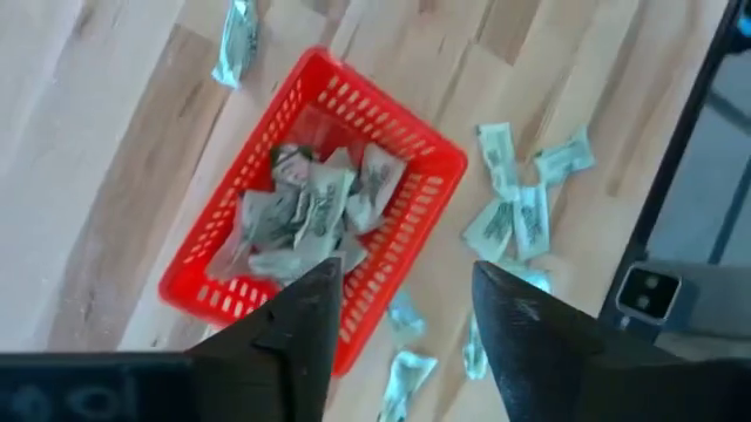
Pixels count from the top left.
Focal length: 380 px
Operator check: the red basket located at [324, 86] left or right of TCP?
Left.
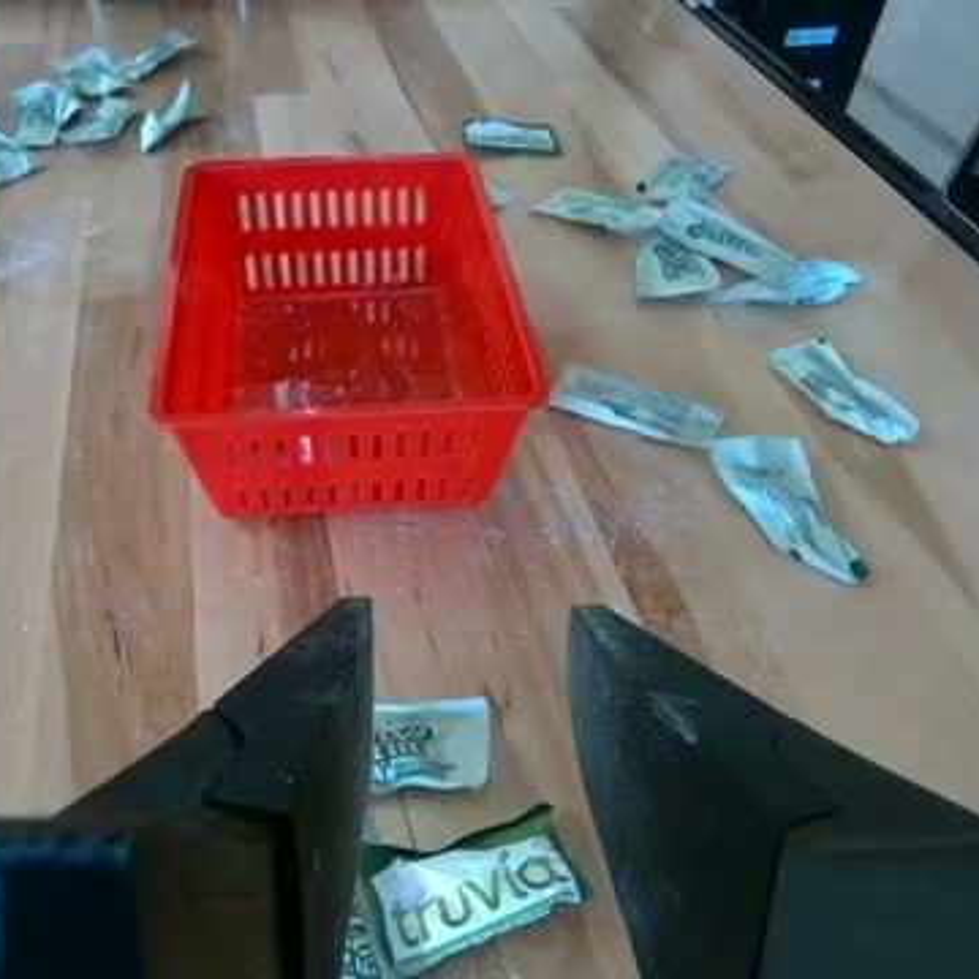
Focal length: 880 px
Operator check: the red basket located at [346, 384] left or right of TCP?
Left.
